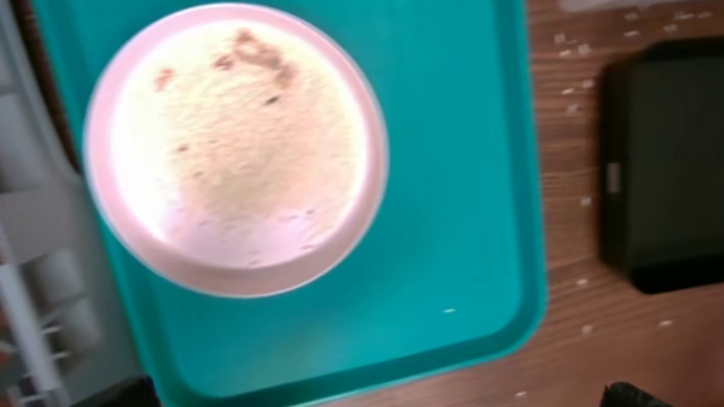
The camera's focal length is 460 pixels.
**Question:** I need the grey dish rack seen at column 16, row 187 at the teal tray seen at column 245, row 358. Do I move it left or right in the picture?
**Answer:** Right.

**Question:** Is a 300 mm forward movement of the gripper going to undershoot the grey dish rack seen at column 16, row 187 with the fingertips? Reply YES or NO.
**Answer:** NO.

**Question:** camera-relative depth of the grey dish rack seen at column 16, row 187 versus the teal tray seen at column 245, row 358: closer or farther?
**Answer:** Closer.

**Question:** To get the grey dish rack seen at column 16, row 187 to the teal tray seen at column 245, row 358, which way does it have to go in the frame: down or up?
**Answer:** Down.

